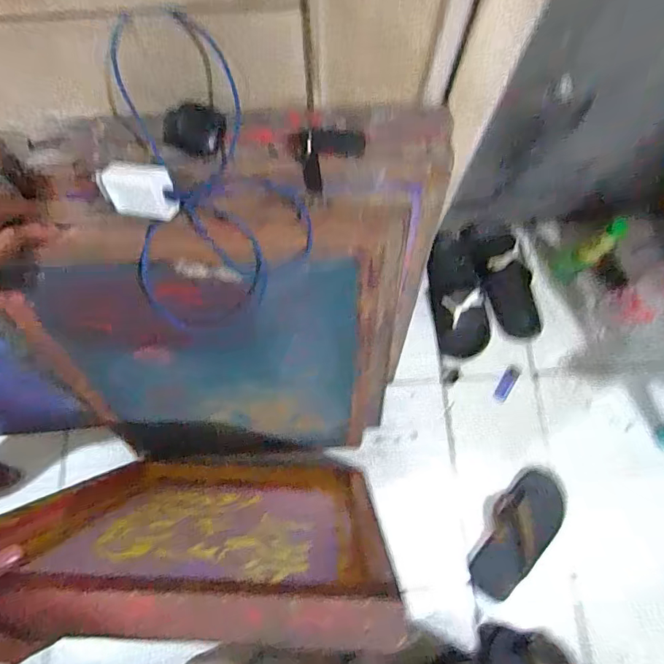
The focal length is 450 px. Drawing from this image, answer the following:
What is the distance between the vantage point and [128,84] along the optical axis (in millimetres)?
451

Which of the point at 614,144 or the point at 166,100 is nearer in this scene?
the point at 166,100

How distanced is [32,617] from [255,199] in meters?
0.426

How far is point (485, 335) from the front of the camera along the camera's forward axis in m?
0.993

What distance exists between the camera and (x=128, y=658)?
86.4 cm

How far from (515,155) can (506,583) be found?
2.632 ft

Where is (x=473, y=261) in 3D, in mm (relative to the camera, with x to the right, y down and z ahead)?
(318, -158, 1005)

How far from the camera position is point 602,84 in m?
0.680

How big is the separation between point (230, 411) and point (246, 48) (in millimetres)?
553

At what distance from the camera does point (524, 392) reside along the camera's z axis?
978 millimetres

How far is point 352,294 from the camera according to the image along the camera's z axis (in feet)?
1.823

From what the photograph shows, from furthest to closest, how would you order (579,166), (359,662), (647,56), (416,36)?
(579,166) > (359,662) > (647,56) > (416,36)

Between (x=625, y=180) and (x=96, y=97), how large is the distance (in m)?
0.919

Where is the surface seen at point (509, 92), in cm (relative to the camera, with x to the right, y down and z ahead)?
(27.0, -36.4, 67.9)

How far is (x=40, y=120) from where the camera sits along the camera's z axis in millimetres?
495

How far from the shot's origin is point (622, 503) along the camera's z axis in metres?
0.891

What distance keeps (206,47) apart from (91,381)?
54.4 centimetres

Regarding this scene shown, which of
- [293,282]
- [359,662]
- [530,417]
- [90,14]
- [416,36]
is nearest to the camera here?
[90,14]

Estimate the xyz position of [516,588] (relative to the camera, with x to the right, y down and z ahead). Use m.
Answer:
(0.362, 0.505, 0.879)

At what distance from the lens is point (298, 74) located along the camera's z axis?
45.6cm

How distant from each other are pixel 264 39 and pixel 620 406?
38.73 inches

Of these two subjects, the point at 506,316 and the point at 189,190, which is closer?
the point at 189,190

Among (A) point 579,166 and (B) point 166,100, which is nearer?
(B) point 166,100
